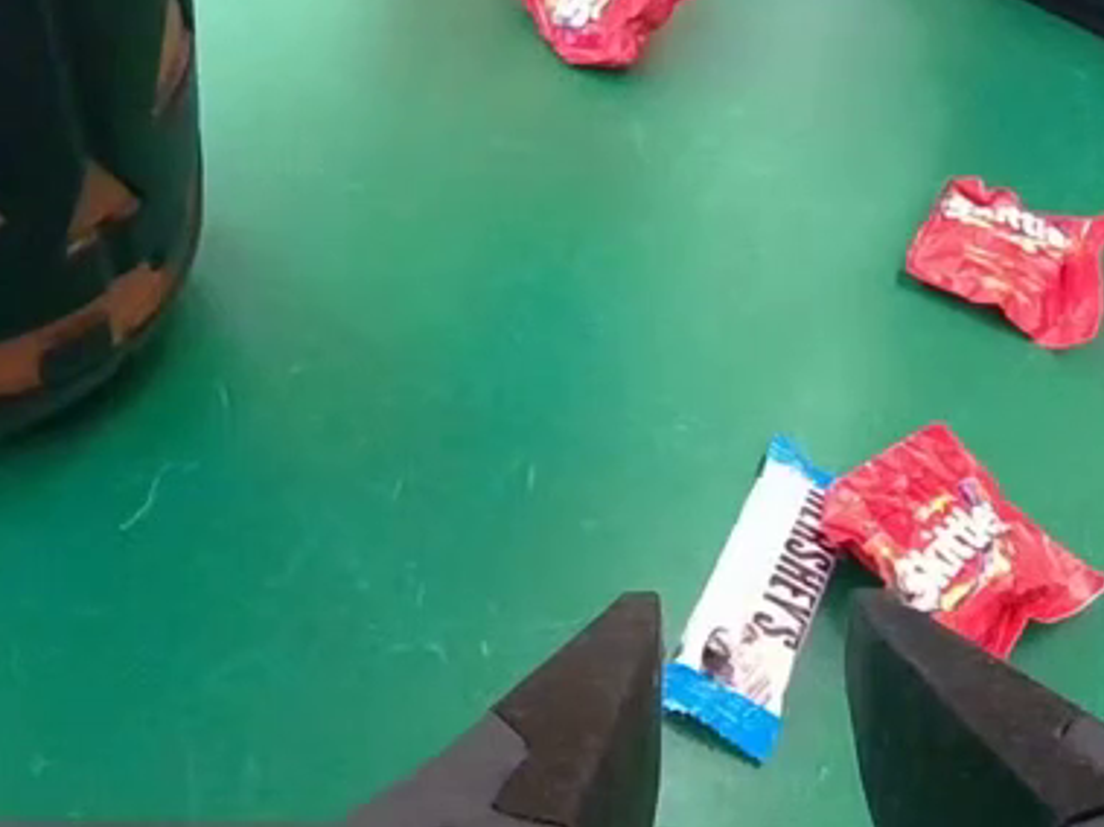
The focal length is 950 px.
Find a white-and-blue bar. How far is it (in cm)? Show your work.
Location: (758, 598)
Opposite edges: (708, 579), (813, 614)
Size in the image = √((813 − 708)² + (614 − 579)²) = 111 px
True size ≈ 3.0 cm
Distance = focal length × true size / size in the image = 950 × 3.0 / 111 = 25.7 cm
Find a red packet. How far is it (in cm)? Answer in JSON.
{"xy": [965, 537], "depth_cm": 27.2}
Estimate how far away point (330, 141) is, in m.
0.318
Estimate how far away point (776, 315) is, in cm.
32.5
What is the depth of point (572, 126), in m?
0.353
